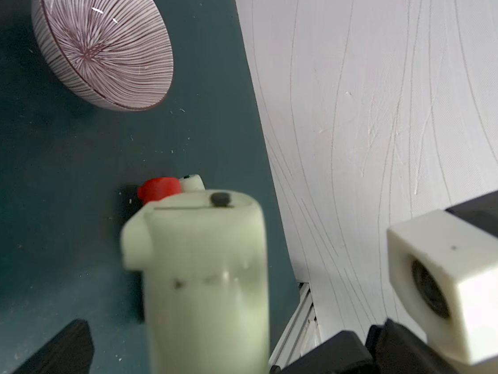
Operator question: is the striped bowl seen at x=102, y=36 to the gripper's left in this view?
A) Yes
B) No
A
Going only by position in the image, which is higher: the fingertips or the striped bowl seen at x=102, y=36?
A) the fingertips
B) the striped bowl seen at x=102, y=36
B
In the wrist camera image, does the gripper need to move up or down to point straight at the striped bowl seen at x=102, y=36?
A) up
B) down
A
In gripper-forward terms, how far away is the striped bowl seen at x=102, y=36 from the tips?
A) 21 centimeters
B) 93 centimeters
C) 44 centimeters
A
